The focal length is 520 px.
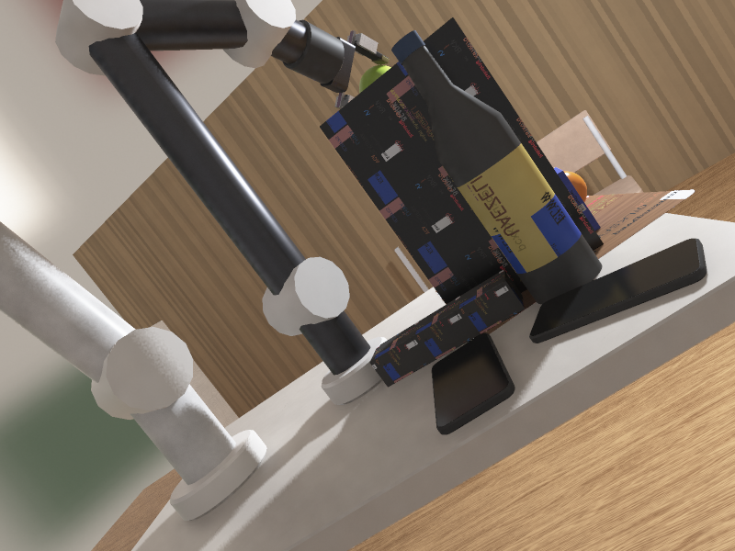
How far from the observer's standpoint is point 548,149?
268.0cm

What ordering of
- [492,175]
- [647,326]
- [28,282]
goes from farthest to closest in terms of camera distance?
1. [28,282]
2. [492,175]
3. [647,326]

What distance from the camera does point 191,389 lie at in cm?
69.6

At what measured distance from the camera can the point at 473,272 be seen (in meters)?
0.625

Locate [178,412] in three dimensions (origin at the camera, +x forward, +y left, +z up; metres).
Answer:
(0.663, 0.239, -0.174)

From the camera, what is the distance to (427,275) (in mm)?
638

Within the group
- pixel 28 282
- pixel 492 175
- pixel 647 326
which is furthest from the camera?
pixel 28 282

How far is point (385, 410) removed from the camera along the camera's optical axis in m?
0.566

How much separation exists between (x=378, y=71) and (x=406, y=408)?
63.3 centimetres

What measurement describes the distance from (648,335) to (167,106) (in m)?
0.572

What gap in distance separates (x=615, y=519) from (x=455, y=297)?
1.173 metres

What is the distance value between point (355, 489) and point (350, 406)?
0.210m

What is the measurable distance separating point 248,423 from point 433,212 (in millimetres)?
559

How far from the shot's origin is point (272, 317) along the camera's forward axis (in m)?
0.692

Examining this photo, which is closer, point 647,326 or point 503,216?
point 647,326

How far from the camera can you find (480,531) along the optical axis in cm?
174.0

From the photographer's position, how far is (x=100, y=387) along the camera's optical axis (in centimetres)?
65.3

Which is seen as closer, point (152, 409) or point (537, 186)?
point (537, 186)

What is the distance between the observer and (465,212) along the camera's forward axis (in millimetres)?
608

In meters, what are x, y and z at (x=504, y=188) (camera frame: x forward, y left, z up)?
(0.505, -0.132, 0.084)

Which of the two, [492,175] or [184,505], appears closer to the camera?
[492,175]

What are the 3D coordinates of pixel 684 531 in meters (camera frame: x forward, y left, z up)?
(1.274, -0.772, -0.622)

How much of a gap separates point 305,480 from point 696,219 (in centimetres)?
45.7
